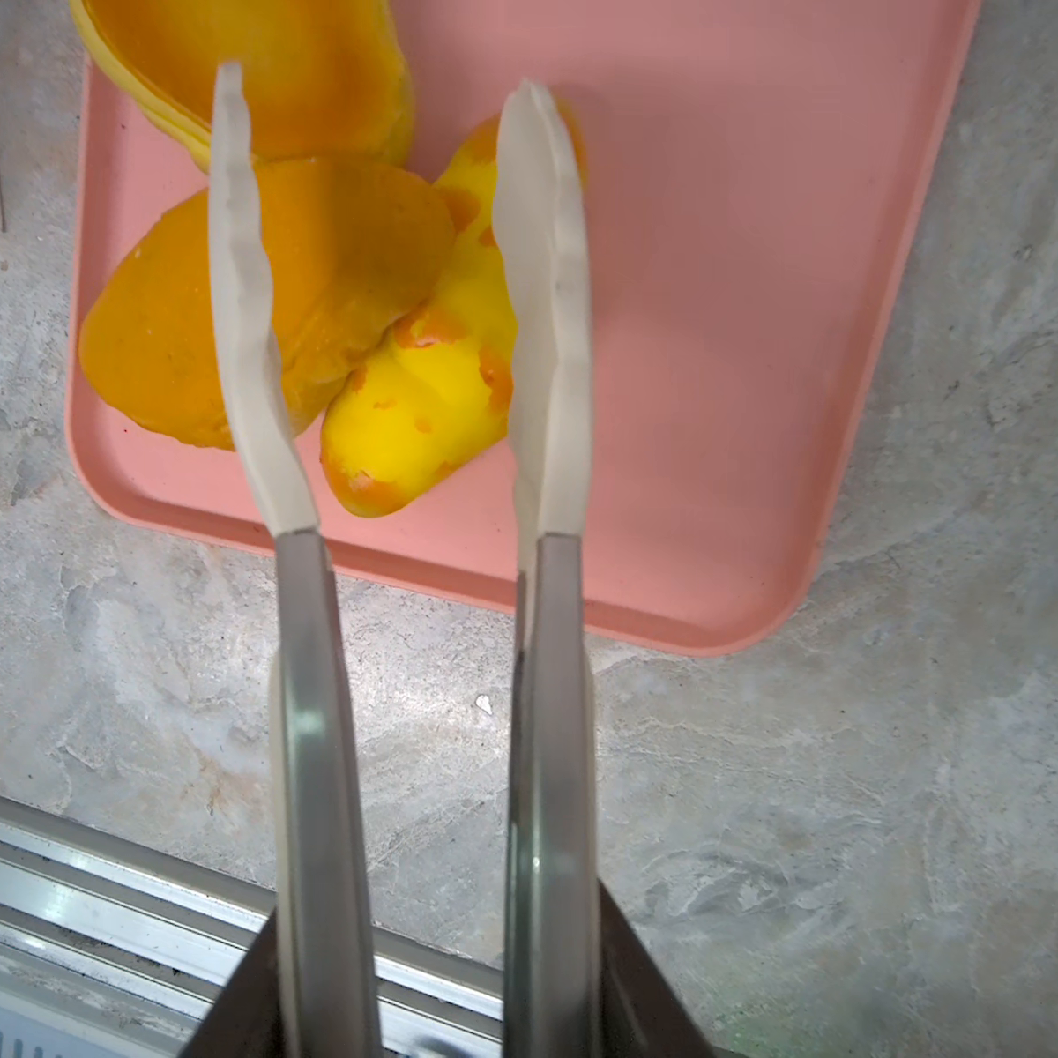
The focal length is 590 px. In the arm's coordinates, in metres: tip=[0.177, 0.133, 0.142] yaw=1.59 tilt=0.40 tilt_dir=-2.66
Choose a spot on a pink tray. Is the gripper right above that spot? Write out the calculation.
Pink tray: at (764, 115)
Going straight down, the gripper lands at: (502, 673)
Error right in the image ≈ 0.079 m
Error up in the image ≈ 0.170 m
Image right, in the arm's axes = (cos(yaw), sin(yaw)) = (cos(1.59), sin(1.59)) = (-0.019, 1.000)
Image up, in the arm's axes = (-sin(yaw), cos(yaw)) = (-1.000, -0.019)
Move = error right × image right + error up × image up = 0.079 × (-0.019, 1.000) + 0.170 × (-1.000, -0.019) = (-0.172, 0.076) m
New position = tip + move = (0.177, 0.133) + (-0.172, 0.076) = (0.005, 0.209) m
Distance to move = √((-0.172)² + 0.076²) = 0.188 m
Lined up (within 0.02 m)? 0.188 ≥ 0.02, so no
